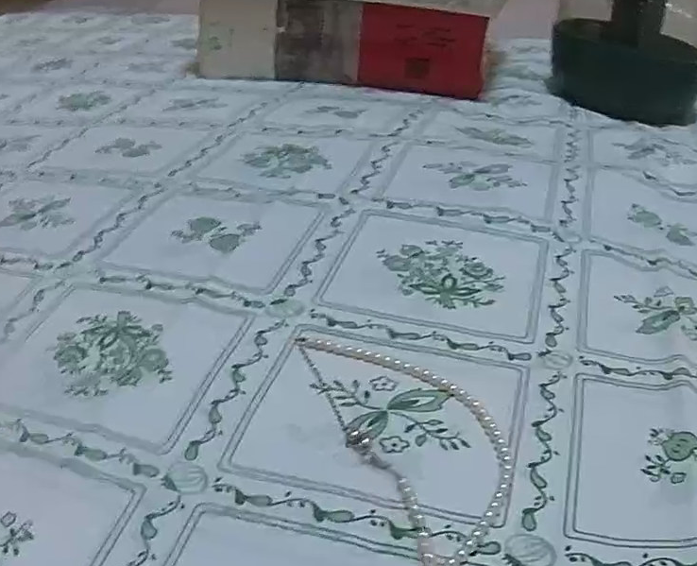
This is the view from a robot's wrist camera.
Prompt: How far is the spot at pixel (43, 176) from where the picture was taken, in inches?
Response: The spot at pixel (43, 176) sits about 15 inches away.

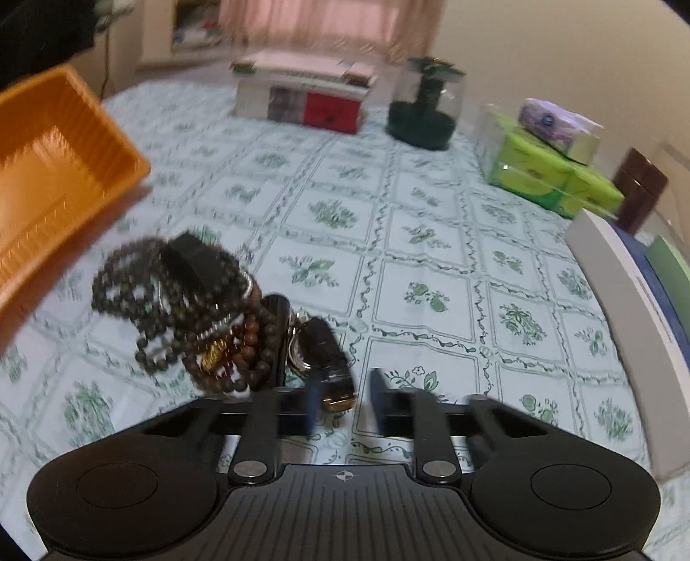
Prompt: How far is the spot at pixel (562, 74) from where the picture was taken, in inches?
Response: The spot at pixel (562, 74) sits about 34 inches away.

